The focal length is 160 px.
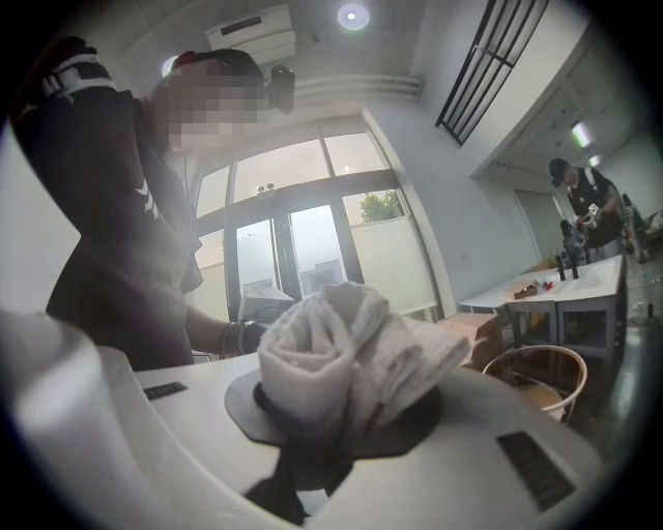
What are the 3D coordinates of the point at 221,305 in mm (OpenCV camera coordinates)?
(-1581, 566, 1860)

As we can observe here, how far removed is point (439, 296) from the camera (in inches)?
68.97

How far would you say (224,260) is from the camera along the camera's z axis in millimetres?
1965

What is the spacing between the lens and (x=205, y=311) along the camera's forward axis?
1.854 m

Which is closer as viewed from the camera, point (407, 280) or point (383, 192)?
point (407, 280)

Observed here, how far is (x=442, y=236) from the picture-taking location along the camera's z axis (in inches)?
65.66

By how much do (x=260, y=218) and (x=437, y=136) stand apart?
3.350 meters

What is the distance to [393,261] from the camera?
1.944m

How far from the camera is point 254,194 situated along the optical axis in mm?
2194

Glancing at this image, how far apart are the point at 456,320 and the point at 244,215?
2882 millimetres

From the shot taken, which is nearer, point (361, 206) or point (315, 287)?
point (315, 287)

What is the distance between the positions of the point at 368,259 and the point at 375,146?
6.874 feet

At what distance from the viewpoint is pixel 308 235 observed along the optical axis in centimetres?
205.4

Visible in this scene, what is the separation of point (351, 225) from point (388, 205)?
65.7 cm

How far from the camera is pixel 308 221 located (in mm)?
2105

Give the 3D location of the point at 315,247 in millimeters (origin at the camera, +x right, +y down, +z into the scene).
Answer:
(-253, -225, 2011)

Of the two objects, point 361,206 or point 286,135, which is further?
point 286,135
